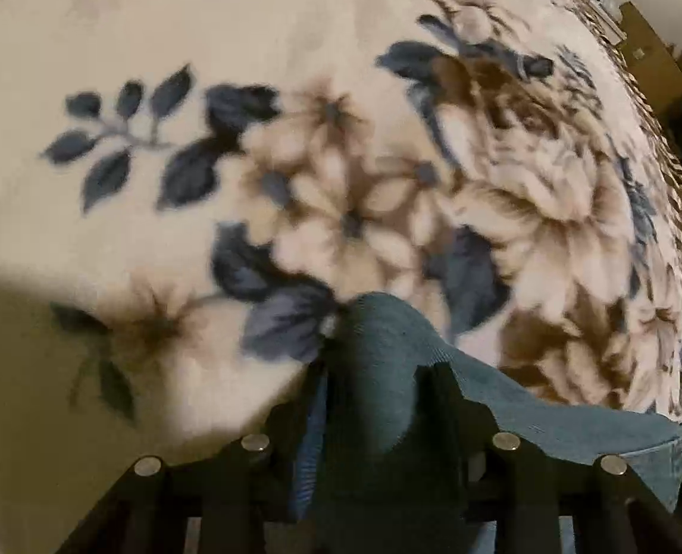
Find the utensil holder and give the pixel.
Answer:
Not found
Does the blanket at (253,51) fall at a range of less than 71 millimetres from the camera? Reply YES or NO.
Answer:
NO
How far does the spot at (390,291) lie from the point of view of this shot?
Answer:
Around 132 millimetres
Would you say the spot at (466,350) sits under 200 millimetres away from the camera? Reply YES or NO.
Answer:
YES
